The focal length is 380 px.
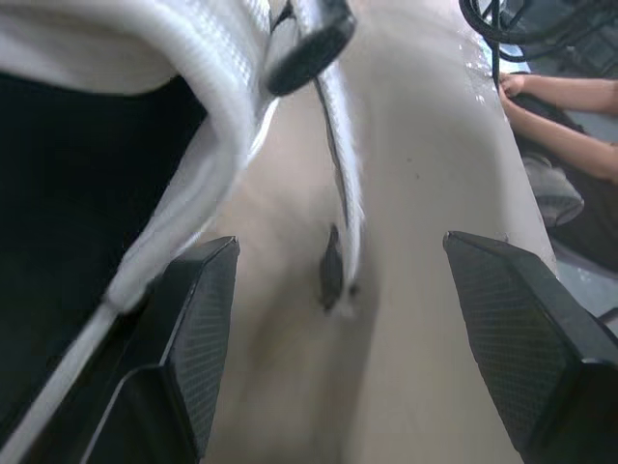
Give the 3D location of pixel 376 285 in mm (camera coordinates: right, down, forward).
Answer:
(22, 18, 128)

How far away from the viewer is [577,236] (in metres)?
0.889

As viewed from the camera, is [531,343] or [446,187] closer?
[531,343]

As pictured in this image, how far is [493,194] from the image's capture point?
0.203m

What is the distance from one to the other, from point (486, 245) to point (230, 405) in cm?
6.9

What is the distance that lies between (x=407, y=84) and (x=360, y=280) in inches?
6.47

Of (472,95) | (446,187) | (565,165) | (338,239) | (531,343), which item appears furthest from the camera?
(565,165)

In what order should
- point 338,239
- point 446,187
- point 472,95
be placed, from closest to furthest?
point 338,239, point 446,187, point 472,95

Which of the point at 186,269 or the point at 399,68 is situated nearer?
the point at 186,269

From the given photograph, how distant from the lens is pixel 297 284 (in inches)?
4.60

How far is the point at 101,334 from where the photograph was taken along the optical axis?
6.7 centimetres

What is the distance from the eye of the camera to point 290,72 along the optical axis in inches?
2.42

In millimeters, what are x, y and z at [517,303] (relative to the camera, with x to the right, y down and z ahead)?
(37, 13, 68)

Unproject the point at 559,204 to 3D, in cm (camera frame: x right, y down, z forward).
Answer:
(57.0, -6.4, 86.8)

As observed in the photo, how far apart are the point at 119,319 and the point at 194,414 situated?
0.81 inches

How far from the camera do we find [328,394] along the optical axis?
101mm

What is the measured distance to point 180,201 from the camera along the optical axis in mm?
68

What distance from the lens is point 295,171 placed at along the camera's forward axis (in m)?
0.148

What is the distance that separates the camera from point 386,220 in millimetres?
151

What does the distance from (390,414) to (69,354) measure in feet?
0.260

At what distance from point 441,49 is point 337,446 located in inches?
12.11

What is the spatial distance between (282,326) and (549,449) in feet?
0.215

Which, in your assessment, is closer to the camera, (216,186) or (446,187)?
(216,186)
